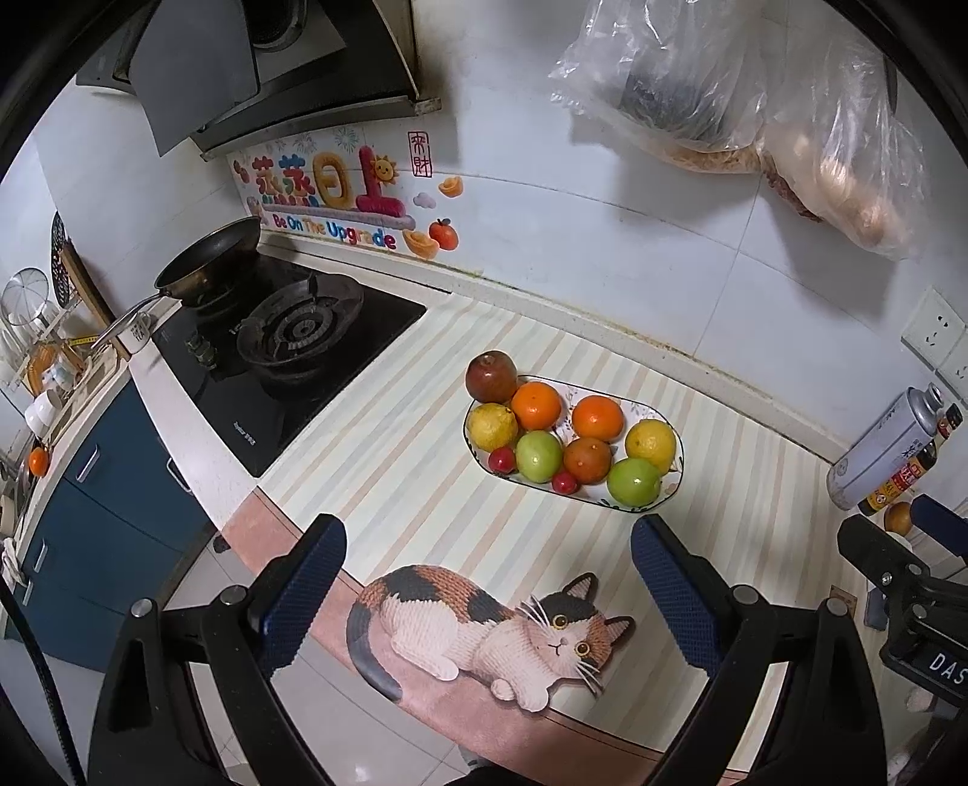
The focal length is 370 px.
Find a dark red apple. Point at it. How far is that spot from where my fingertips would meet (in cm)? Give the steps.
Where the fingertips would meet: pixel (486, 507), depth ≈ 13.1 cm
Dark red apple: pixel (492, 375), depth ≈ 43.5 cm
Ahead = object depth - fingertip depth = 43.5 - 13.1 = 30.4 cm
Right of the fingertips ≈ 0.6 cm
Down from the fingertips ≈ -7.7 cm
Straight-line distance = sqrt(ahead^2 + right^2 + down^2) = sqrt(30.4^2 + 0.6^2 + (-7.7)^2) = 31.4 cm
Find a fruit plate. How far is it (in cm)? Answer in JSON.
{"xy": [596, 495], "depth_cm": 40.8}
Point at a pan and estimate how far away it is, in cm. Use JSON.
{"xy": [223, 255], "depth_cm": 58.2}
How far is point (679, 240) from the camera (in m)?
0.377
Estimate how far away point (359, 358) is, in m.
0.570
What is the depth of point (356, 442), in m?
0.479
